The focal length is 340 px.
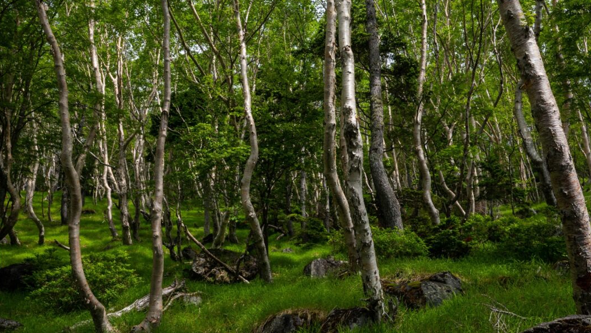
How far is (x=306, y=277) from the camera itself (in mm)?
8108

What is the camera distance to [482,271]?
5946 mm

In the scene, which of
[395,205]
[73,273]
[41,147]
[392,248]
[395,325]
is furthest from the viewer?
[41,147]

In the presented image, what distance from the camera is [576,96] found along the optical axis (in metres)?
10.5

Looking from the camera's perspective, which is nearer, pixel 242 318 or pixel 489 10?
pixel 242 318

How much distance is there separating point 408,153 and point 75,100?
564 inches

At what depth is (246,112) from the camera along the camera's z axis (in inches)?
308

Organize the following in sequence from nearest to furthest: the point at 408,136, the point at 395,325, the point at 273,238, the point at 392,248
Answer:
the point at 395,325
the point at 392,248
the point at 408,136
the point at 273,238

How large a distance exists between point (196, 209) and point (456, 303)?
25646 mm

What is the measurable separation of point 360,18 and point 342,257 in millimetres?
7985

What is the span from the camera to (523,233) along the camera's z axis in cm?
664

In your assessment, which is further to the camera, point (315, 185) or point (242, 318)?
point (315, 185)

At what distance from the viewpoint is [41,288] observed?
801cm

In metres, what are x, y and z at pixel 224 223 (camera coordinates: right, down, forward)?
(-2.20, 1.75, 10.43)

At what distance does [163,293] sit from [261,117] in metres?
5.24

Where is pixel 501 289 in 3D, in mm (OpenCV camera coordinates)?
(3001, 1797, 4908)

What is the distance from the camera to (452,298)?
4.76 meters

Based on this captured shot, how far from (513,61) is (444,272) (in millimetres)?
15662

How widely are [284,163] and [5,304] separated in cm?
858

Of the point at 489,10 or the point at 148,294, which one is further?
the point at 489,10

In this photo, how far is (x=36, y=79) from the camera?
10.1 m

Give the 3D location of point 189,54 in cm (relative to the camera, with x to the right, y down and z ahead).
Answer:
(-327, -346, 1055)

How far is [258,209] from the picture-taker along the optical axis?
392 inches
